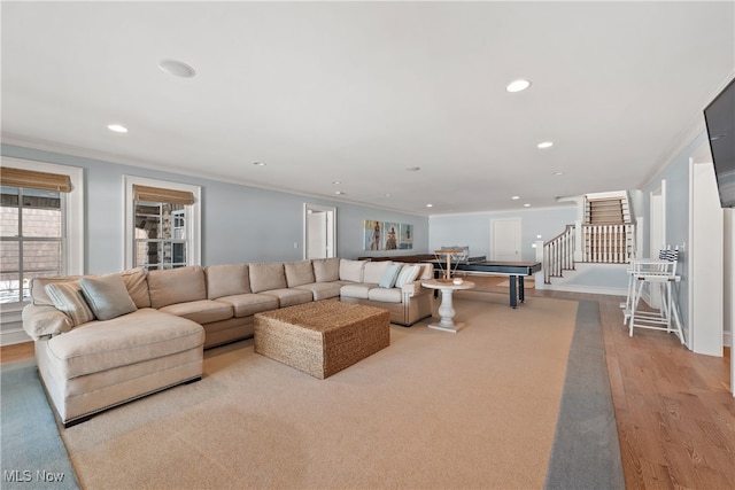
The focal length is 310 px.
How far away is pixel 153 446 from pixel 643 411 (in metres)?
3.13

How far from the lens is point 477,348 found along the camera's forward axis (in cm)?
334

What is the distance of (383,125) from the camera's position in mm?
2863

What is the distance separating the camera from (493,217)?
10.3 m

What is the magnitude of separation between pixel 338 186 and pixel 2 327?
4666 mm

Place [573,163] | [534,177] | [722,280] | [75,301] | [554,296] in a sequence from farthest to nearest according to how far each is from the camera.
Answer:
[554,296]
[534,177]
[573,163]
[722,280]
[75,301]

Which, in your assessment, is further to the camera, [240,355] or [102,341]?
[240,355]

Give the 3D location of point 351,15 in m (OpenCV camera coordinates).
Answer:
(-0.08, -1.11, 1.48)

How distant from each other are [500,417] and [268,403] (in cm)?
161

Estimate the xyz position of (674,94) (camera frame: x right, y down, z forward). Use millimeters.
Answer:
(2275, -1114, 2260)

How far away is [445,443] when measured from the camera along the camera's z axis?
176cm

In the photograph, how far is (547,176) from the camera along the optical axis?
4.96 meters

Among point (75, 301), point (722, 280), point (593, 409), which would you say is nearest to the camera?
point (593, 409)

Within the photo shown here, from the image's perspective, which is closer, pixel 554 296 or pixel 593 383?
pixel 593 383

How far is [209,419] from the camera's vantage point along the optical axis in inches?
79.5

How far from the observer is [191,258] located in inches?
187

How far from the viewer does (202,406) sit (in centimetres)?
218

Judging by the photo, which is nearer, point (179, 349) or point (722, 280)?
point (179, 349)

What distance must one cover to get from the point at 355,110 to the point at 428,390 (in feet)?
7.67

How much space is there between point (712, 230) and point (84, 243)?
22.7 ft

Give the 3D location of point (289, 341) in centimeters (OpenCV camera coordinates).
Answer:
(-73, 91, 288)

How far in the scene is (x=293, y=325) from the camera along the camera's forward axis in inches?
114

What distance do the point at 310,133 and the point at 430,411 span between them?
2.66 meters
